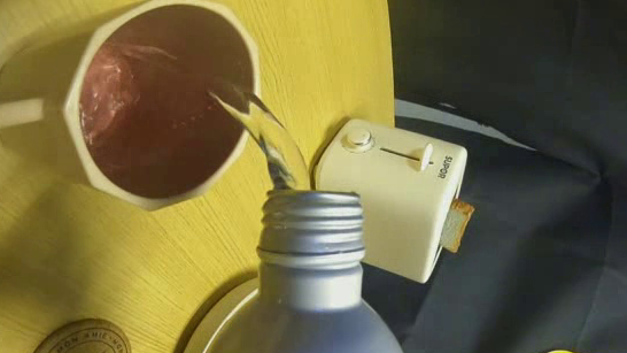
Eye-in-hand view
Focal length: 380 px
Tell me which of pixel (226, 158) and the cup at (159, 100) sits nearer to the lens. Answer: pixel (226, 158)
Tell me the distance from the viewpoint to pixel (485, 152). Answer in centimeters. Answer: 83.5 centimetres
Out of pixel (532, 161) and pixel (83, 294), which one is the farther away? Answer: pixel (532, 161)
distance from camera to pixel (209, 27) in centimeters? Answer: 11.5 centimetres
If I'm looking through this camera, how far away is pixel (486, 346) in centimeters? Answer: 54.5 centimetres
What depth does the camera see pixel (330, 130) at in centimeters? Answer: 42.2 centimetres
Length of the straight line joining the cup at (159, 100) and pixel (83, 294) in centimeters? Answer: 13.4 centimetres
